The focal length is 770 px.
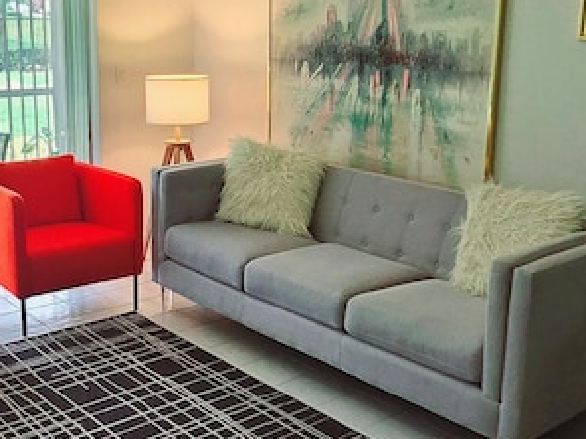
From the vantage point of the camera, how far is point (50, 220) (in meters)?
4.22

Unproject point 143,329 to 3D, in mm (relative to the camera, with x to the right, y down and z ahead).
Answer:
(-775, 565, 3940)

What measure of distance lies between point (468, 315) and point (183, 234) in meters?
1.64

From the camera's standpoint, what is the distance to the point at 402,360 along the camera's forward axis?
3020 millimetres

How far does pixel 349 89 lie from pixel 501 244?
1463 mm

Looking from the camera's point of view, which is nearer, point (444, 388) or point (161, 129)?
point (444, 388)

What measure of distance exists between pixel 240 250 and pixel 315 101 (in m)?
1.16

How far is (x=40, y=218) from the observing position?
13.7 ft

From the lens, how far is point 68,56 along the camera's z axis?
4810mm

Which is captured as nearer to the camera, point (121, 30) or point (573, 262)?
point (573, 262)

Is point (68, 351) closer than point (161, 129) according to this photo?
Yes

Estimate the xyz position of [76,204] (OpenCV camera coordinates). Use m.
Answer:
(-1.25, -0.09, 4.34)

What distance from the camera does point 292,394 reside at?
334 cm

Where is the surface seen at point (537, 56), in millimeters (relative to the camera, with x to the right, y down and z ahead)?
(1062, -718, 3453)

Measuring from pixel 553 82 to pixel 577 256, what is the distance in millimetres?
996

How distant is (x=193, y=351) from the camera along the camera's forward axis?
146 inches

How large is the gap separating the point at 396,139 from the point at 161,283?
1.49 metres

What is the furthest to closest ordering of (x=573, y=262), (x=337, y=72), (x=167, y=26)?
(x=167, y=26) > (x=337, y=72) > (x=573, y=262)

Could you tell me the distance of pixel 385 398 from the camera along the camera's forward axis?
11.0ft

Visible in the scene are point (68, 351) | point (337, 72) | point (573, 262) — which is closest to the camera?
point (573, 262)

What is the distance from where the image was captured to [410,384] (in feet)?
9.80

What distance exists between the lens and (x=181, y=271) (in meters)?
4.04

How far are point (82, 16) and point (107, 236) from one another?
159 centimetres
